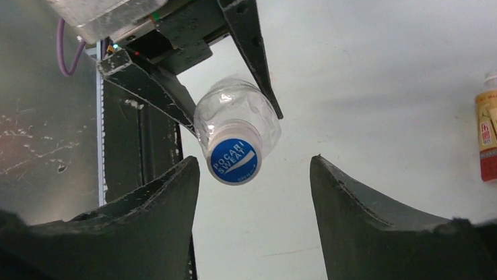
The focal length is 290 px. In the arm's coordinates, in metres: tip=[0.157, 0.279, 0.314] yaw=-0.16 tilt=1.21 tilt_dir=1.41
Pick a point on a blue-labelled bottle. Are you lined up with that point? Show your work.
Blue-labelled bottle: at (237, 125)
Where the gripper would land if lowered straight down: (253, 161)
Gap right in the image ~ -0.009 m
Gap up in the image ~ 0.023 m
Image right, in the arm's axes = (cos(yaw), sin(yaw)) = (cos(-0.16), sin(-0.16)) = (0.987, -0.159)
Image up, in the arm's axes = (-sin(yaw), cos(yaw)) = (0.159, 0.987)
Move = gap right * image right + gap up * image up = -0.009 * (0.987, -0.159) + 0.023 * (0.159, 0.987) = (-0.005, 0.024) m
Goal = tip + move = (0.157, 0.279) + (-0.005, 0.024) = (0.152, 0.303) m
Length of the move = sqrt((-0.005)**2 + 0.024**2) = 0.025 m
Lined up (within 0.02 m)? 0.025 >= 0.02, so no
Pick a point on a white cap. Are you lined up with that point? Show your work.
White cap: at (234, 156)
Where the gripper would land if lowered straight down: (253, 161)
Gap right in the image ~ -0.010 m
Gap up in the image ~ 0.003 m
Image right, in the arm's axes = (cos(yaw), sin(yaw)) = (cos(-0.16), sin(-0.16)) = (0.987, -0.159)
Image up, in the arm's axes = (-sin(yaw), cos(yaw)) = (0.159, 0.987)
Move = gap right * image right + gap up * image up = -0.010 * (0.987, -0.159) + 0.003 * (0.159, 0.987) = (-0.009, 0.005) m
Goal = tip + move = (0.157, 0.279) + (-0.009, 0.005) = (0.148, 0.284) m
Length of the move = sqrt((-0.009)**2 + 0.005**2) = 0.010 m
Lined up (within 0.02 m)? 0.010 < 0.02, so yes
